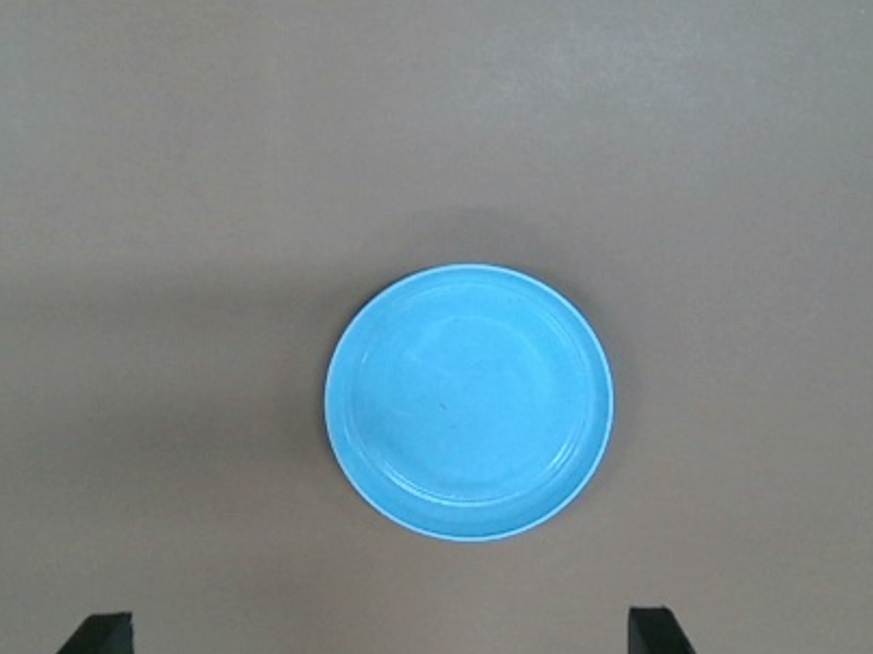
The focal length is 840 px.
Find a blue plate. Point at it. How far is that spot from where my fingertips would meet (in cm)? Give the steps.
Where the fingertips would meet: pixel (380, 624), depth ≈ 16.4 cm
Blue plate: pixel (466, 386), depth ≈ 59.4 cm
Ahead = object depth - fingertip depth = 59.4 - 16.4 = 43.0 cm
Right of the fingertips ≈ 3.3 cm
Down from the fingertips ≈ -1.3 cm
Distance = √(ahead² + right² + down²) = √(43.0² + 3.3² + (-1.3)²) = 43.1 cm
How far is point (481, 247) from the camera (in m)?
0.58
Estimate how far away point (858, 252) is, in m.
0.57
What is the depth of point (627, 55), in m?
0.55
